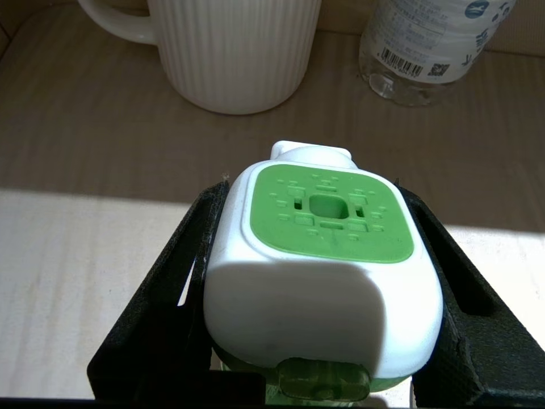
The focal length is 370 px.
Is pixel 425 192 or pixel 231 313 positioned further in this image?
pixel 425 192

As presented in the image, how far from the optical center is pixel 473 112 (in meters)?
0.24

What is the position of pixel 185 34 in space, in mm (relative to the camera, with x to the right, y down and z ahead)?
(-41, -80, 174)

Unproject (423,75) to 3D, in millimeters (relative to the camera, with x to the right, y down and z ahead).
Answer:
(84, -72, 204)

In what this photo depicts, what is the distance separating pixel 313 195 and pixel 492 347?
45 mm

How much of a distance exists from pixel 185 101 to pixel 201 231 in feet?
0.47

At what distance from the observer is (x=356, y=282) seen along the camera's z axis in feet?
0.22

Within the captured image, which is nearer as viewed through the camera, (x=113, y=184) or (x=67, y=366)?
(x=67, y=366)

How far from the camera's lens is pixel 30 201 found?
6.95 inches

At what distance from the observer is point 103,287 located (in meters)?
0.16

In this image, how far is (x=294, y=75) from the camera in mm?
207

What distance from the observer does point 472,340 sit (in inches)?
2.59

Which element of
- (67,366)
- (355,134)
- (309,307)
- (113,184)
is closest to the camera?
(309,307)

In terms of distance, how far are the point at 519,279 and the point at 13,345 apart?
0.24 meters

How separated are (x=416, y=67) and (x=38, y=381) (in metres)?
0.23

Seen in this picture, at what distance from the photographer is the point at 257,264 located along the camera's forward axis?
0.218 feet

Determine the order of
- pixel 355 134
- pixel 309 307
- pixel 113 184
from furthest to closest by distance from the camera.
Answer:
pixel 355 134
pixel 113 184
pixel 309 307

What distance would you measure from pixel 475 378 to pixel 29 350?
0.16 metres

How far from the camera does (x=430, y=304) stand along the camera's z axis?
0.07 metres

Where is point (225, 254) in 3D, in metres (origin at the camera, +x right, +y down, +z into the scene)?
(-0.009, 0.009, 0.069)

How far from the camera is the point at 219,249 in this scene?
73 millimetres

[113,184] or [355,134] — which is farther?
[355,134]

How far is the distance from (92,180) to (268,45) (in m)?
0.11
